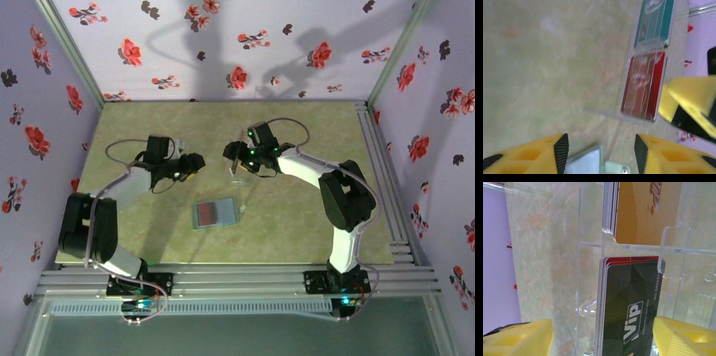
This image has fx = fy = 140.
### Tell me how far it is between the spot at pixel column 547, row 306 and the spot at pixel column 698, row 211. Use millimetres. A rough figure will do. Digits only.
376

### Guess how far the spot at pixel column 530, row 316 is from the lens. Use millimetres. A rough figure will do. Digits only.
484

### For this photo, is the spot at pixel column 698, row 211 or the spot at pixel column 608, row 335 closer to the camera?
spot at pixel column 608, row 335

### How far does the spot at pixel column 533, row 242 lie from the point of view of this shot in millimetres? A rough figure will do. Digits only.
395

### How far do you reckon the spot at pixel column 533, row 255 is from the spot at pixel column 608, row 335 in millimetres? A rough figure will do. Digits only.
387

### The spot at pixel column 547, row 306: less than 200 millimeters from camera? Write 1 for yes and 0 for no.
0

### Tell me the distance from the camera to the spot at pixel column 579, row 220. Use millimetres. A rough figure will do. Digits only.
244

